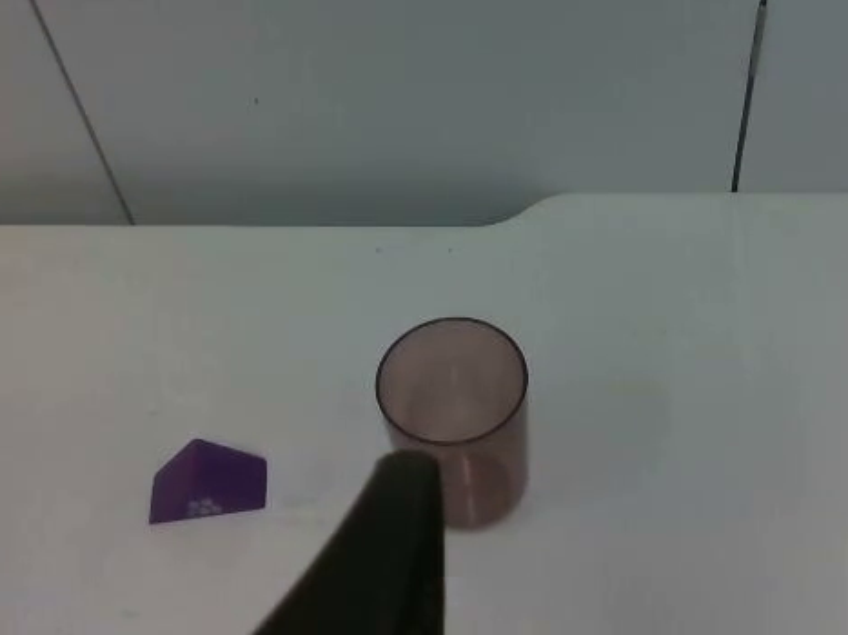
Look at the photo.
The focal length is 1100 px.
Question: Give me a length estimate for the purple block at (211,479). (Unit: mm) Reply in plain English.
Answer: Roughly 58 millimetres.

Question: Looking at the picture, what's the actual width of the purple block at (211,479)? (Unit: mm) Reply in plain English.
Answer: Approximately 37 millimetres.

Question: Estimate depth: the purple block at (211,479). (Unit: mm) Reply in plain English.
Answer: Close to 559 millimetres.

